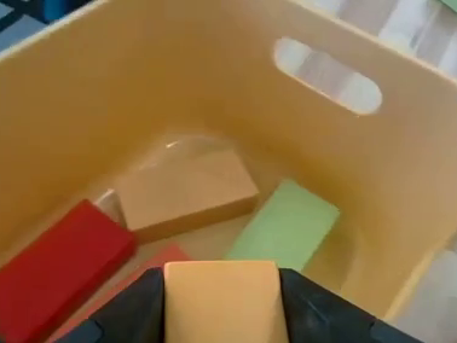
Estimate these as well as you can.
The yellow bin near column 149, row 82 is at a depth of 17 cm.
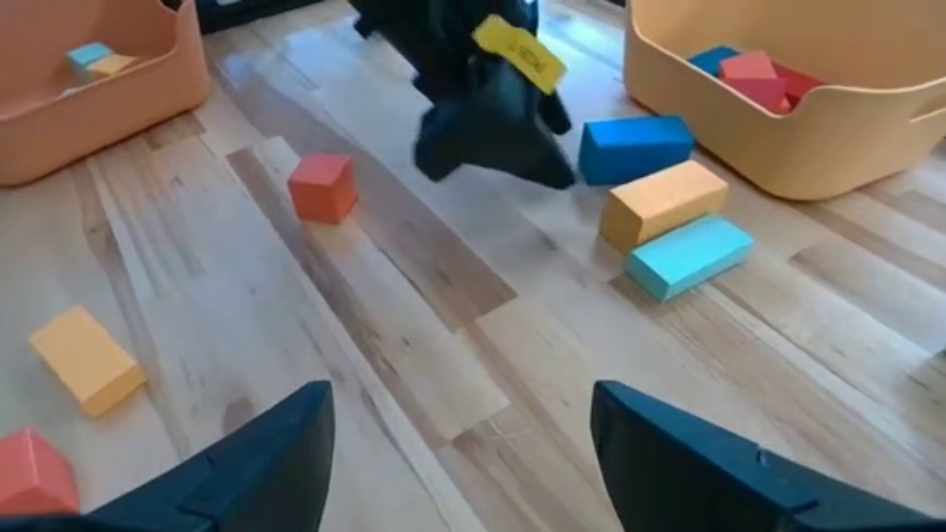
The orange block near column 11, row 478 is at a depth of 21 cm.
